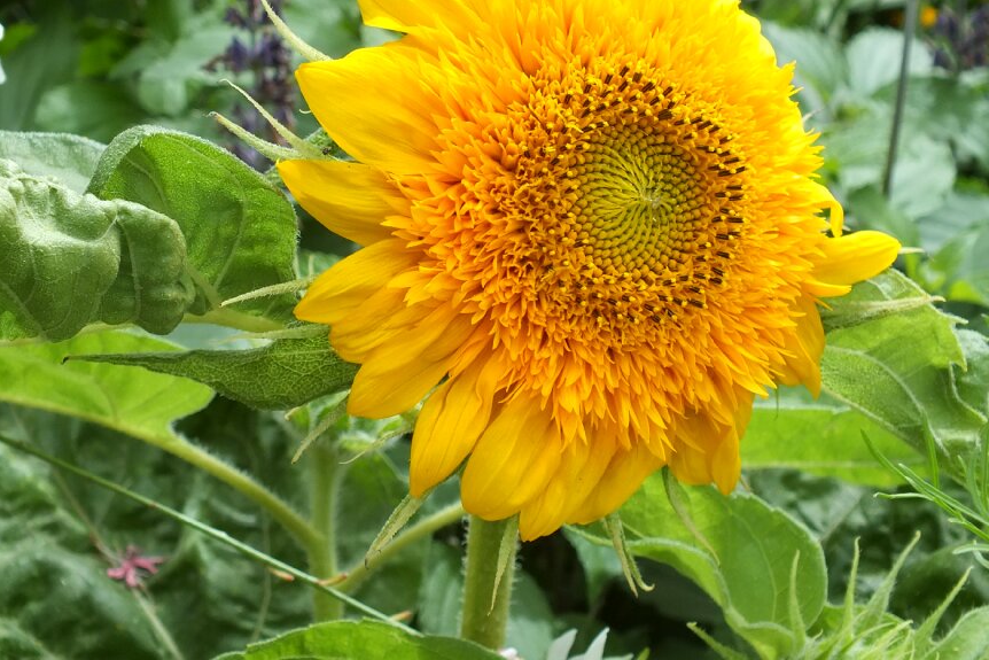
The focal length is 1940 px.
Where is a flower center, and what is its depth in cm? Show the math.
Pixel: (618, 201)
Edge pixels: (605, 61), (632, 339)
Span in pixels = sqrt((632 - 605)**2 + (339 - 61)**2) = 279 px
Real span ~ 6.1 cm
Depth = focal length * real span / span in pixels = 1940 * 6.1 / 279 = 42.4 cm
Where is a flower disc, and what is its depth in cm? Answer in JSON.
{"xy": [568, 214], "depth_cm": 42.0}
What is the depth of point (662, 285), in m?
0.43
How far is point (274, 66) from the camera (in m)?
0.62
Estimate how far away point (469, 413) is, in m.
0.41
